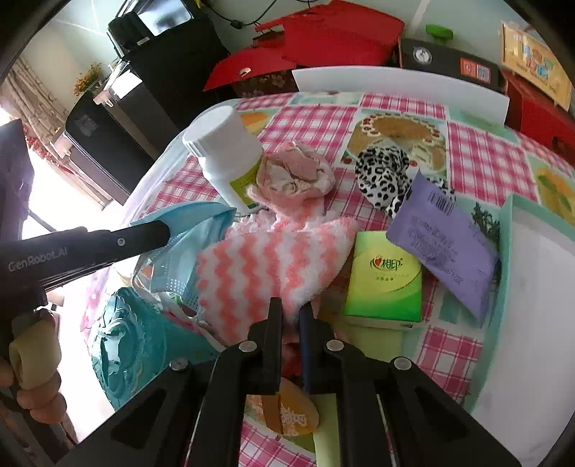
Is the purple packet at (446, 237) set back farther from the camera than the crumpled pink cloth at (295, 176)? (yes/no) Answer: no
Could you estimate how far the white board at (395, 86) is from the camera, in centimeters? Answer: ~25.3 centimeters
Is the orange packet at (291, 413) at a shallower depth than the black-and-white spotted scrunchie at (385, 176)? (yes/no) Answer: yes
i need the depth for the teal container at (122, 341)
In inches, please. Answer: ~3.5 inches
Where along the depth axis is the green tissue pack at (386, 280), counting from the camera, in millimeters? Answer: ~118 millimeters
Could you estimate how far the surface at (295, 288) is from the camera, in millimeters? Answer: ~117 millimeters
